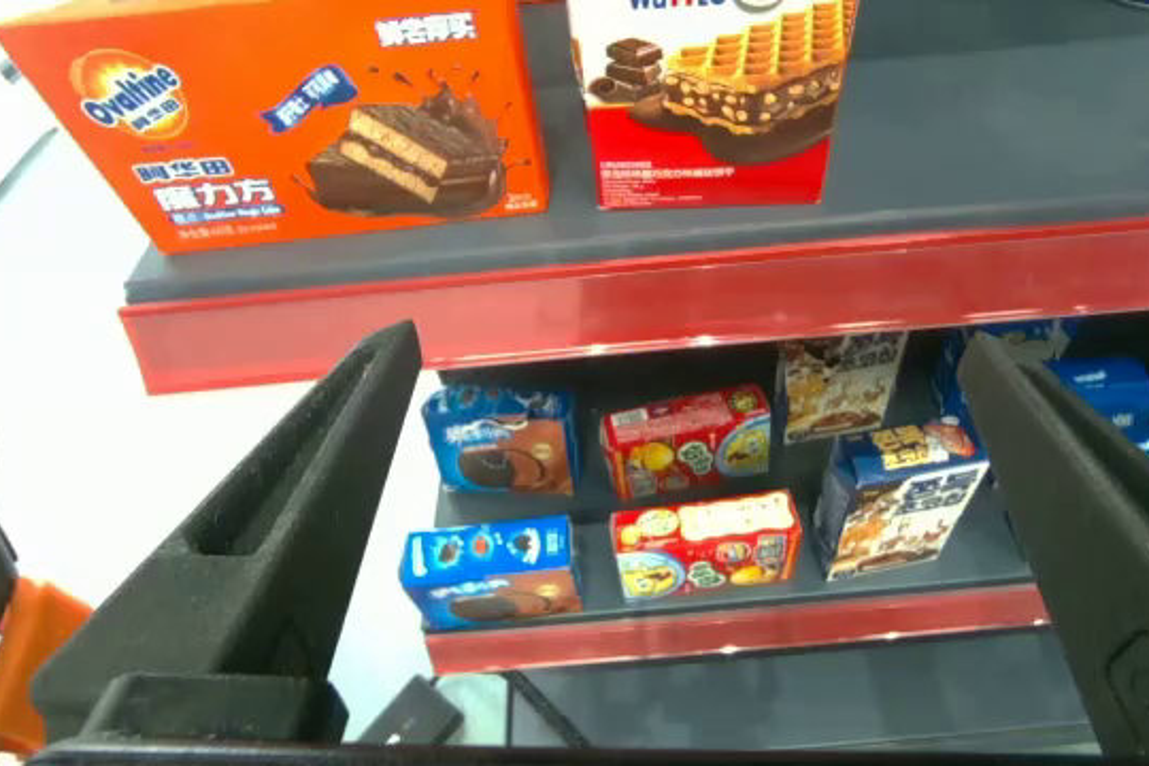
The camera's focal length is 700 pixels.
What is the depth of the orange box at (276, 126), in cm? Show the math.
Actual span ~ 15.6 cm
Endpoints: (64, 126), (537, 126)
Span in the image = 537 - 64 = 473 px
Depth = focal length * actual span / span in the image = 700 * 15.6 / 473 = 23.1 cm
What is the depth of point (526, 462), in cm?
55.5
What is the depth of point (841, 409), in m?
0.538
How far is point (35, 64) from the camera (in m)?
0.214
